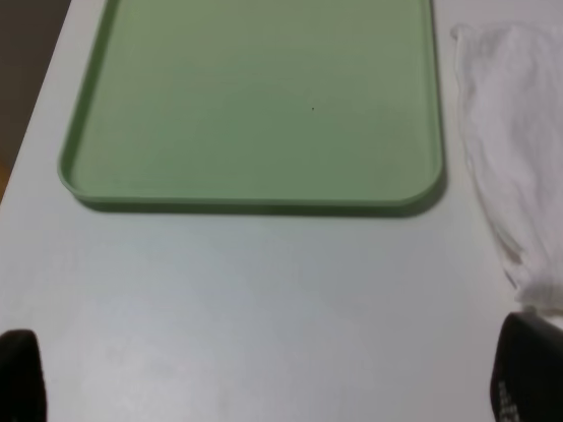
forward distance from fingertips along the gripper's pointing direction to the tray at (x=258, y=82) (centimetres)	35
